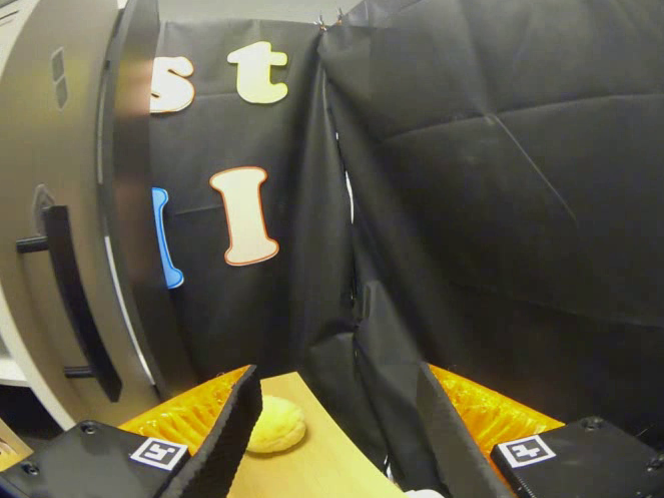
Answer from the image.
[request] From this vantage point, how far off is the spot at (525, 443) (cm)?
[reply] Roughly 6.3 centimeters.
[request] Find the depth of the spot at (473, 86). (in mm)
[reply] Roughly 495 millimeters.
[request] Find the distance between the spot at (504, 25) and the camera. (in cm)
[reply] Roughly 38.1 centimeters.
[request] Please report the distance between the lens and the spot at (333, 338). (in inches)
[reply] Roughly 41.6 inches.
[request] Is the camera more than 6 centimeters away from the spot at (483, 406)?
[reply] Yes.
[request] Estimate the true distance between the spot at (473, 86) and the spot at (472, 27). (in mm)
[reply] Roughly 149 millimeters.
